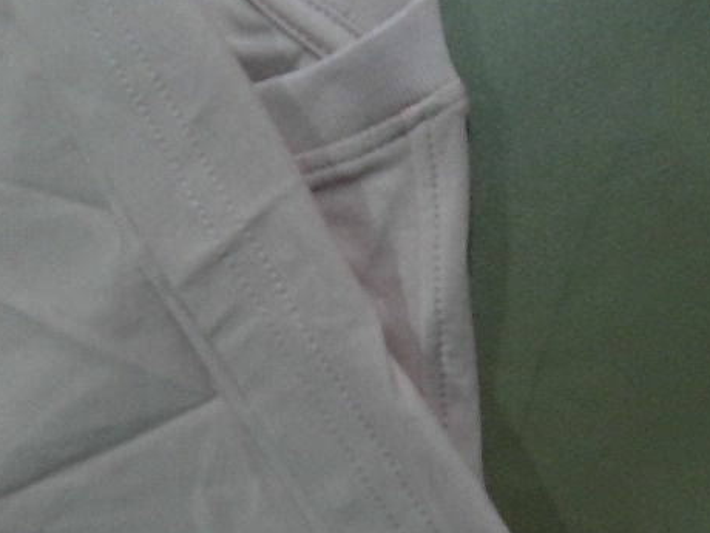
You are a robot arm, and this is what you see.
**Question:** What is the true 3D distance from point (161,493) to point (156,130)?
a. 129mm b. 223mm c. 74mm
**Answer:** c

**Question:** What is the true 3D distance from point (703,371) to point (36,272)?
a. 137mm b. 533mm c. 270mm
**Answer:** a

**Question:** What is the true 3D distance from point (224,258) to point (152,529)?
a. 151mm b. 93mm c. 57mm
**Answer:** c

